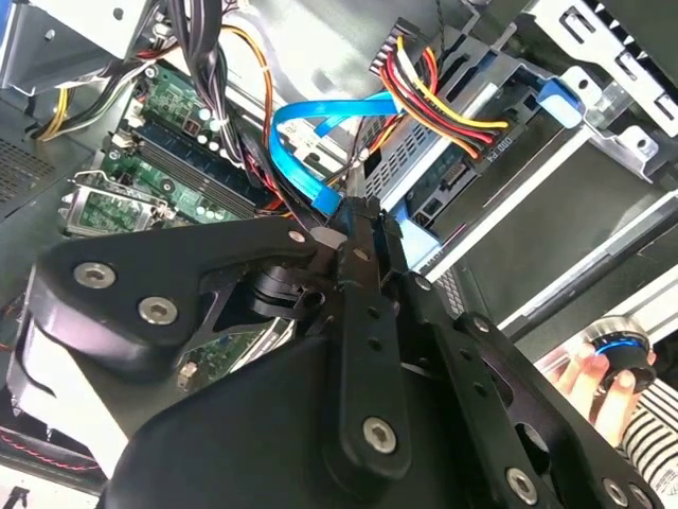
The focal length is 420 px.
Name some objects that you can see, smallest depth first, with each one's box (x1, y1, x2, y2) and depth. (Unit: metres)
- black cable bundle: [167, 0, 243, 162]; 0.181 m
- black cable bundle: [25, 58, 143, 139]; 0.286 m
- green motherboard: [72, 65, 263, 390]; 0.313 m

